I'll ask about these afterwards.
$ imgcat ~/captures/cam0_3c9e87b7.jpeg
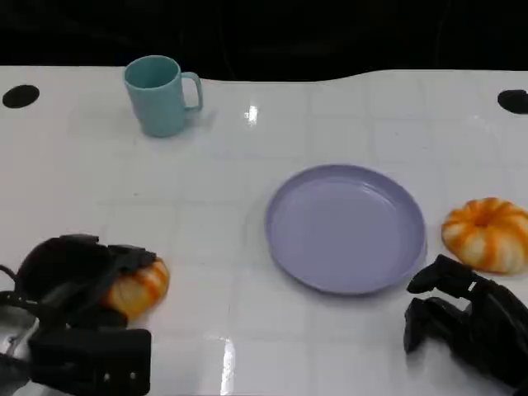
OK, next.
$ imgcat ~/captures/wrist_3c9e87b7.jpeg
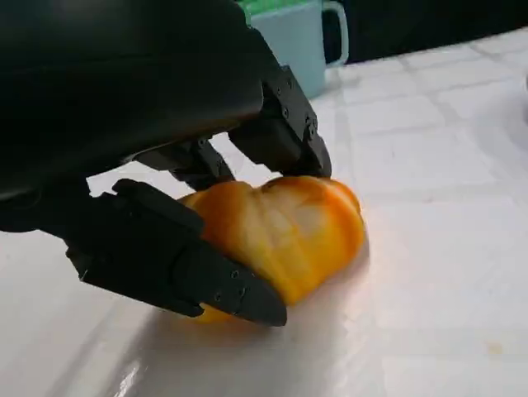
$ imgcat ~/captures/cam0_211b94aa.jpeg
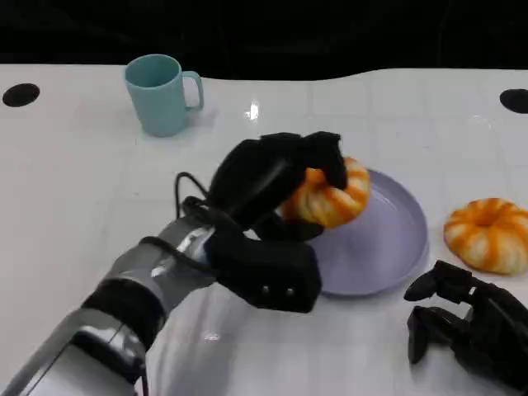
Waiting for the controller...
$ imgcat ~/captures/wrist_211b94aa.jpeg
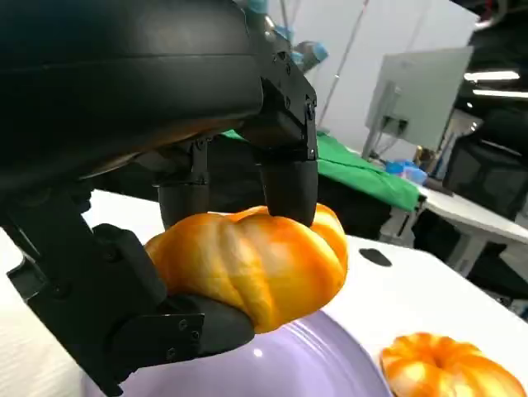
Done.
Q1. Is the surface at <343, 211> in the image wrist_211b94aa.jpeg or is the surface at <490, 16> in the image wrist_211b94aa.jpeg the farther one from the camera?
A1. surface at <490, 16> in the image wrist_211b94aa.jpeg

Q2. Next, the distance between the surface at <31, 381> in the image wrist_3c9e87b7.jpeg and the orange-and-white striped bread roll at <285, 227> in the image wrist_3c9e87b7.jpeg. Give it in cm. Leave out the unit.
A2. 13.4

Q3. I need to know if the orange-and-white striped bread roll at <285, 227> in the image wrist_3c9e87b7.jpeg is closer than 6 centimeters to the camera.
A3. Nope

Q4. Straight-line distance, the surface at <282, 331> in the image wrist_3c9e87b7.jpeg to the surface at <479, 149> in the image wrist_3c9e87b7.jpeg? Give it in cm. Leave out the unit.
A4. 18.4

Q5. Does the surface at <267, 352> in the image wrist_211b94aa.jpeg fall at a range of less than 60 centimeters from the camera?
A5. Yep

